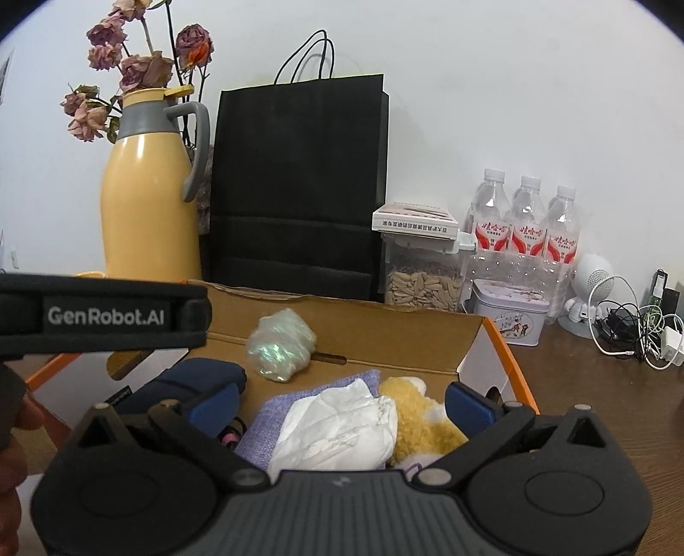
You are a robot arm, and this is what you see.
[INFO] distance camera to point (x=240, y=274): 47 cm
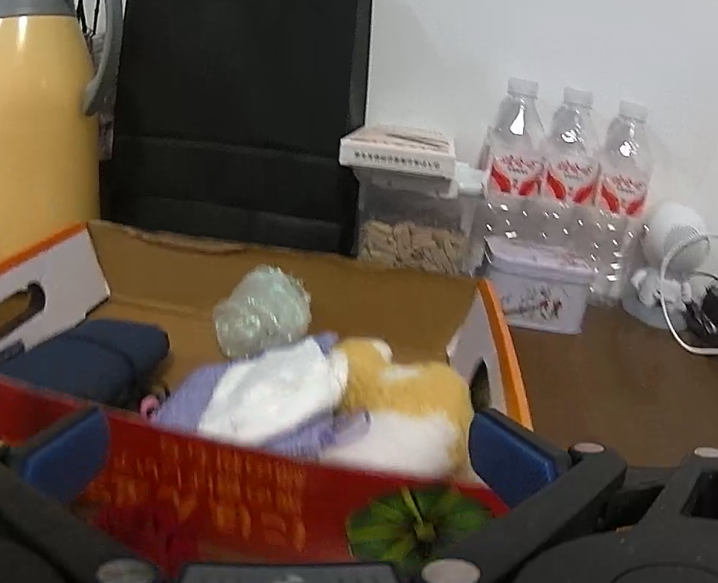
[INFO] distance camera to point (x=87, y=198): 47 cm
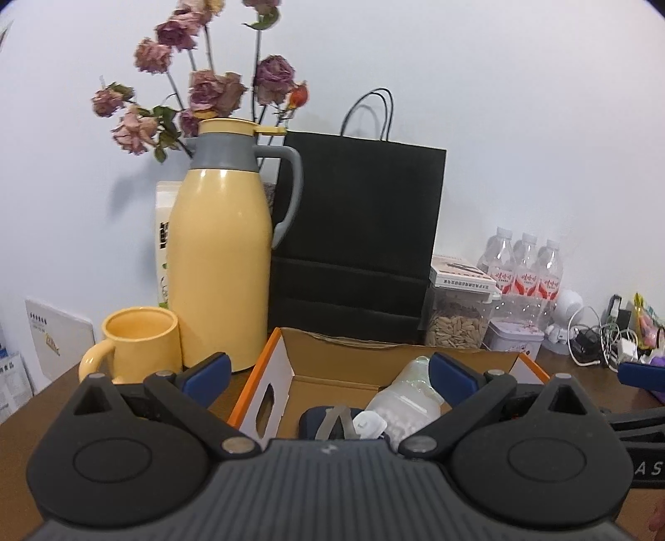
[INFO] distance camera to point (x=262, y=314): 40 cm
